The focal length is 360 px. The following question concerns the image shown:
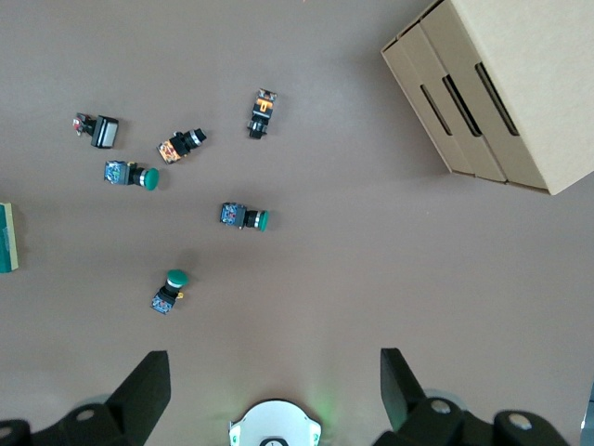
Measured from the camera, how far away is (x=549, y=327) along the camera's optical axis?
0.720 meters

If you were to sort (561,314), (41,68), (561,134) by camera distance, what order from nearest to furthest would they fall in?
(561,134) → (41,68) → (561,314)

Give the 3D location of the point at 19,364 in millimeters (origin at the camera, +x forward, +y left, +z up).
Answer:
(689, 541, -271)

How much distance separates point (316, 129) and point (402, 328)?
16.38 inches

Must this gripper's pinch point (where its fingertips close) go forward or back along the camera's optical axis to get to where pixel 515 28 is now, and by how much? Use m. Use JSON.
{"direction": "forward", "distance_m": 0.185}

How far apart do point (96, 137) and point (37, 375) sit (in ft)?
1.609

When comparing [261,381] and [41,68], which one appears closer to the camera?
[41,68]

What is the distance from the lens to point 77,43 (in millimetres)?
560

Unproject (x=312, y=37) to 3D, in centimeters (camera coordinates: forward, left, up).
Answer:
(57.3, -2.1, 29.9)

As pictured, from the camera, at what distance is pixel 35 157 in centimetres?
59.8

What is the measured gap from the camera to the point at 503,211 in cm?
65.7

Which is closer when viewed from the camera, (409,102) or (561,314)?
(409,102)

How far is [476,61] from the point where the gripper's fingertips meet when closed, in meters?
0.359

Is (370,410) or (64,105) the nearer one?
(64,105)

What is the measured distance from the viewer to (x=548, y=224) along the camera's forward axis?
2.187 ft

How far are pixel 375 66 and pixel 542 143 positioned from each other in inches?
11.94

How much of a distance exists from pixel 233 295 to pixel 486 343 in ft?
1.699

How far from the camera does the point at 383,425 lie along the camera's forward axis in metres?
0.760

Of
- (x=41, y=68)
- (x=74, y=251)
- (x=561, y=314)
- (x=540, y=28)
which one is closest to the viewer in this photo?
(x=540, y=28)

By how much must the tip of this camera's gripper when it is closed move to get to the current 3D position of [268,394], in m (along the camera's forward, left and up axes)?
(0.566, 0.051, -0.287)

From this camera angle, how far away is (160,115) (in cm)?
59.1

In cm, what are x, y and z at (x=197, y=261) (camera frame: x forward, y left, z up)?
(65.5, 18.6, -6.8)

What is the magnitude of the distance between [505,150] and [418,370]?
19.39 inches

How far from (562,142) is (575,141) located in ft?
0.047

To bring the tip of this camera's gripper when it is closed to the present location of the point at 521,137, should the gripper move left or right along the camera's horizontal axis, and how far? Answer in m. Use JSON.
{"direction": "right", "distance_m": 0.247}

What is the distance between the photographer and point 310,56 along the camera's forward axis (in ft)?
1.901

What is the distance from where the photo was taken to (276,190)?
0.630m
